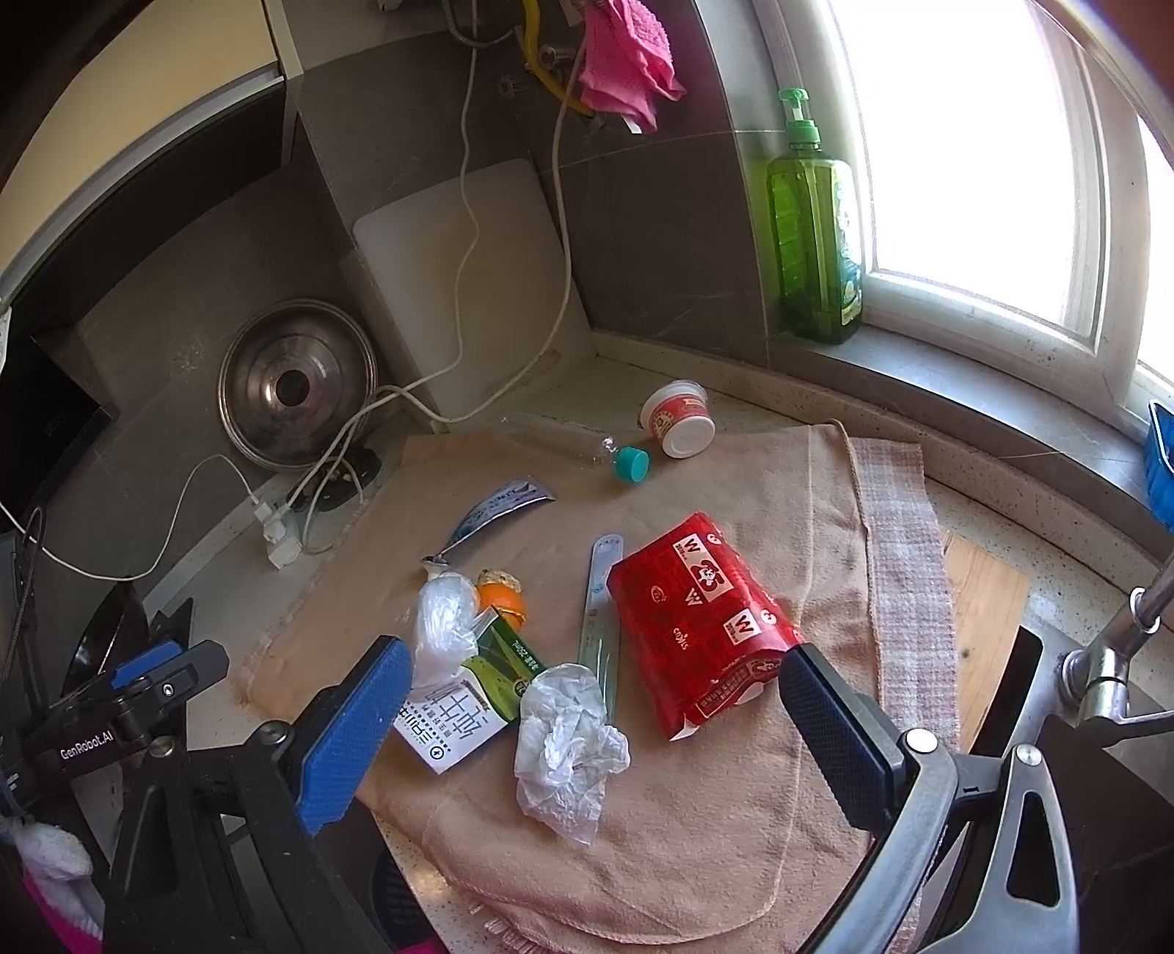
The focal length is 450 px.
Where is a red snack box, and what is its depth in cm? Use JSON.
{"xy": [706, 630], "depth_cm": 25.1}
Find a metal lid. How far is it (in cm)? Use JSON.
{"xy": [299, 369], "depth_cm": 61.3}
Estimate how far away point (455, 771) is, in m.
0.268
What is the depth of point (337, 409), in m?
0.685
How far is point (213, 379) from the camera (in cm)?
55.7
